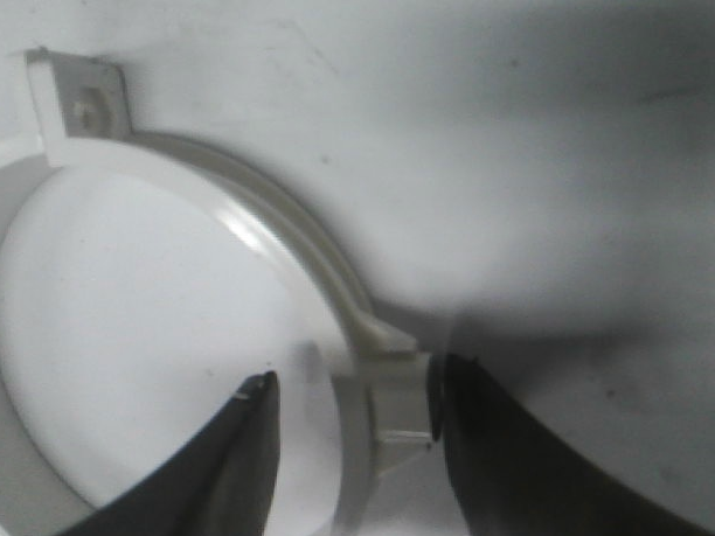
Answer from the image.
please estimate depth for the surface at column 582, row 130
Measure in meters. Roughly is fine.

The camera is 0.11 meters from the surface at column 582, row 130.

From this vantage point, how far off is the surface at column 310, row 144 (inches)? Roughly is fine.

The depth is 5 inches.

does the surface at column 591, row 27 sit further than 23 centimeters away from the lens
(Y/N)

N.

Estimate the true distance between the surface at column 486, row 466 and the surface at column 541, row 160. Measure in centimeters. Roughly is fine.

Around 6 centimeters.

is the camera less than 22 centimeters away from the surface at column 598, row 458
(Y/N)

Y.

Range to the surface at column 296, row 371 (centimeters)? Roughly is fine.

Looks like 14 centimeters.

